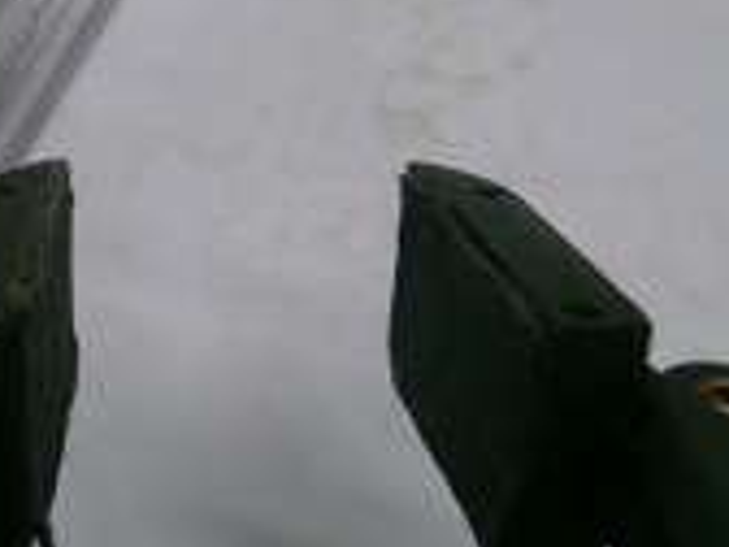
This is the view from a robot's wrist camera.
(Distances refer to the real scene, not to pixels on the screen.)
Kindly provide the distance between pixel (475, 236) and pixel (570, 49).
Approx. 12.2 centimetres.
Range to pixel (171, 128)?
Approx. 17.6 centimetres.
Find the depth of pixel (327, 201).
Approx. 16.9 centimetres.
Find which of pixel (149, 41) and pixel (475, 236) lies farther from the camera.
Pixel (149, 41).
